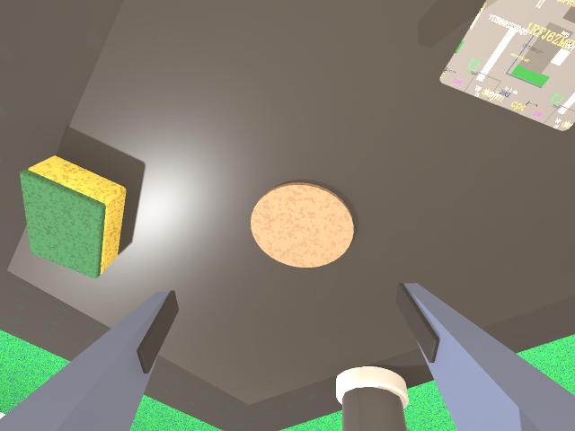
The left-right offset of the card with respect to the end effector is 5 inches right.
The alignment correction needed for the surface at (404, 101) in the gripper's frame is 3 inches right and 3 inches up.
Relative to the gripper, the sponge is on the left.
For alignment with the coaster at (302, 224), the direction of travel is right.
The up/down offset of the card from the tool axis, in the end effector's frame, is 4 inches up.
Lining my fingers up with the surface at (525, 304) takes a sideways move of 9 inches right.
Seen from the wrist camera, the surface at (180, 116) is offset from the fingertips by 3 inches left.
